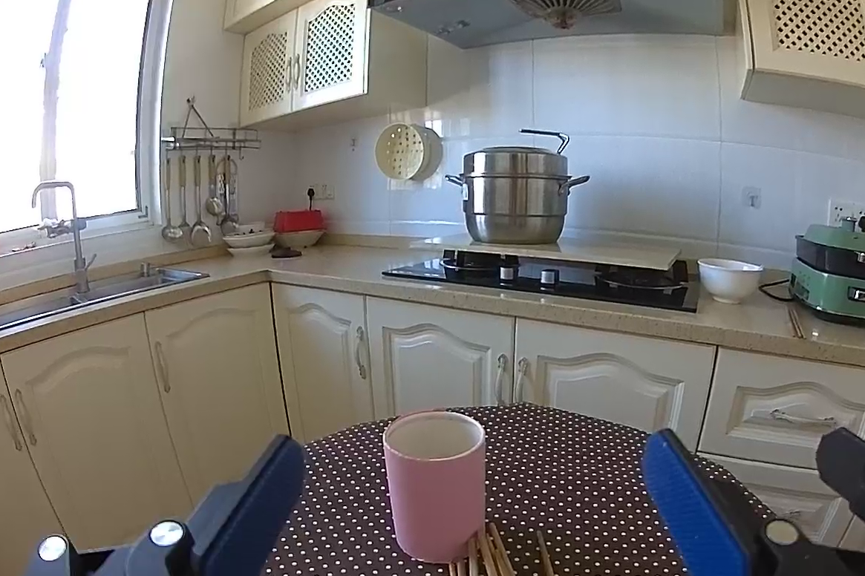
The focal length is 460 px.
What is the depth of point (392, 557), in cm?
35.0
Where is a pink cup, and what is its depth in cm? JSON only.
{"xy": [435, 485], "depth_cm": 32.8}
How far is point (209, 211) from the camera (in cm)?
162.4
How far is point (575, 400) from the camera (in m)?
0.913
